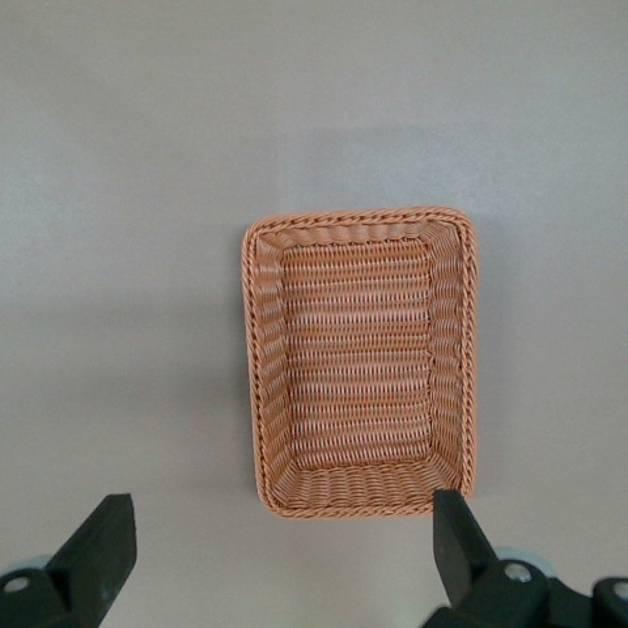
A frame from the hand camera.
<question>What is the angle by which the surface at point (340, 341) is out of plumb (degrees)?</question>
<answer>89</answer>
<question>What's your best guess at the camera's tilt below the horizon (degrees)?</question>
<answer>81</answer>
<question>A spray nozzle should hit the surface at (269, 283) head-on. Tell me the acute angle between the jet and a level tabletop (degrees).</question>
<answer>26</answer>
